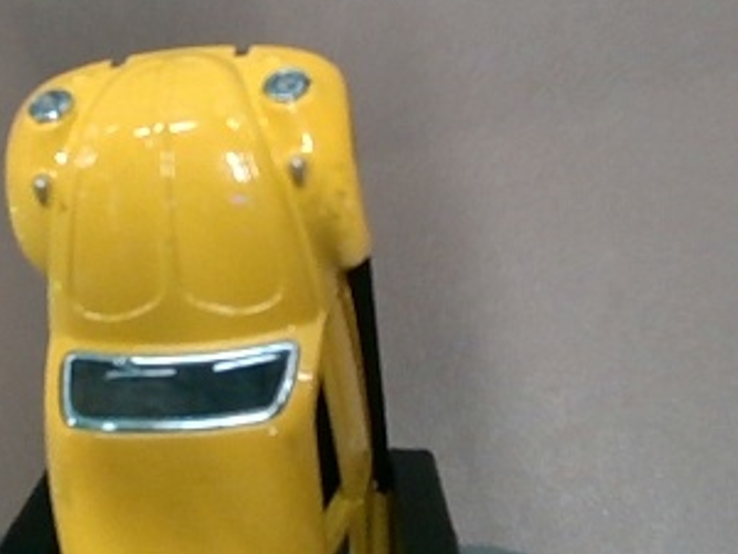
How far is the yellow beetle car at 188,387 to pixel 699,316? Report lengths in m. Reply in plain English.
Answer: My estimate is 0.182 m.
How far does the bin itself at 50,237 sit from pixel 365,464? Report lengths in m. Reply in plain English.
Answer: I can't tell, because I don't see any bin itself.
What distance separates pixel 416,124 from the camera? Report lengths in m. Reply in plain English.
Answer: Its depth is about 0.239 m.
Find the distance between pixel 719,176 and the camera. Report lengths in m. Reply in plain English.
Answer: Around 0.248 m.
